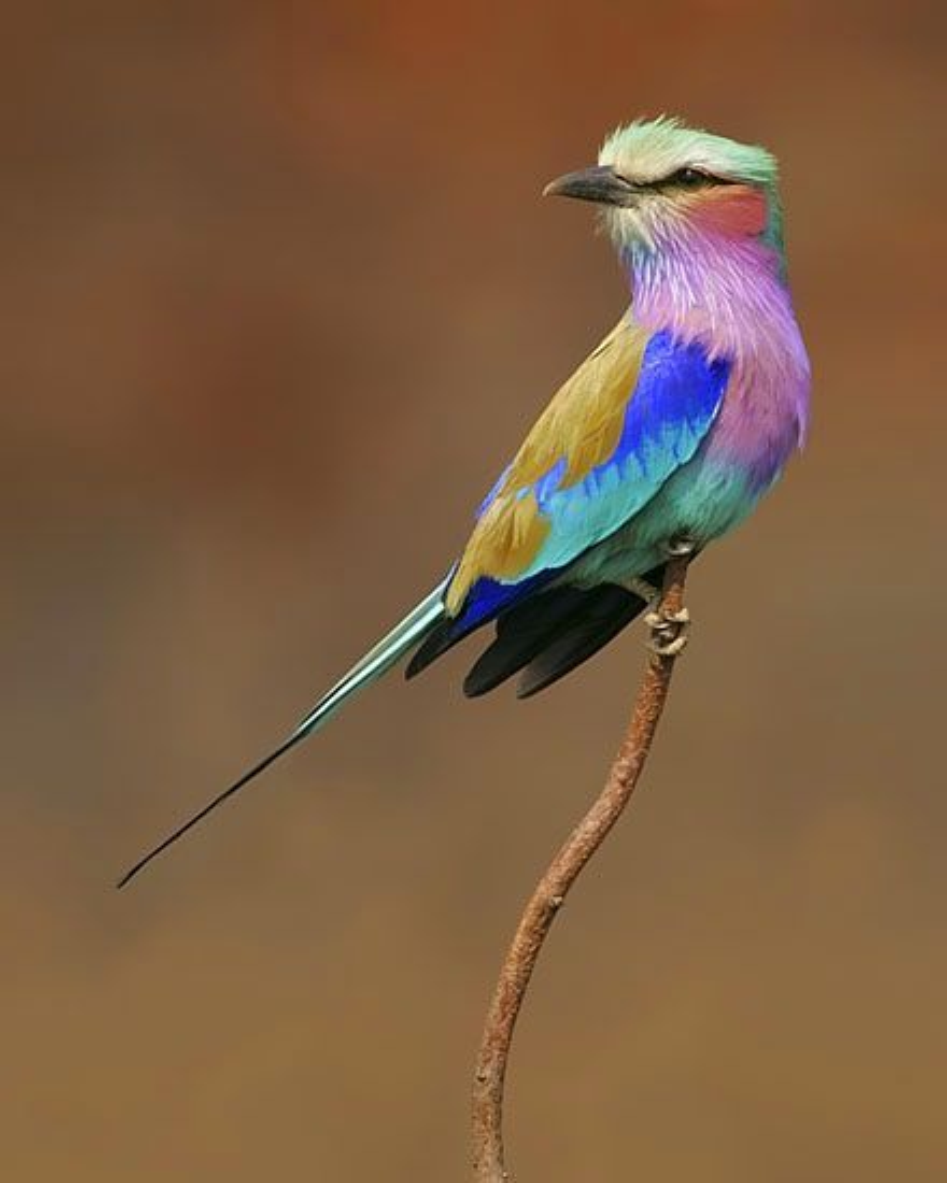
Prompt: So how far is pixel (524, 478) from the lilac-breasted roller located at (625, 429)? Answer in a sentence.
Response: The vector from pixel (524, 478) to the lilac-breasted roller located at (625, 429) has a length of 0.04 m.

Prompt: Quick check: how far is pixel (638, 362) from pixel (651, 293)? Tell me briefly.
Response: The straight-line distance between pixel (638, 362) and pixel (651, 293) is 0.02 m.

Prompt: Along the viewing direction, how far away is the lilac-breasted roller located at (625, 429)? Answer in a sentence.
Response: The lilac-breasted roller located at (625, 429) appears at a camera distance of 0.91 m.

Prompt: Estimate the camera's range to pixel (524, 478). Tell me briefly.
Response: The depth of pixel (524, 478) is 0.93 m.

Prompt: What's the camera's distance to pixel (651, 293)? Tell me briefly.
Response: The distance from the camera to pixel (651, 293) is 0.91 m.

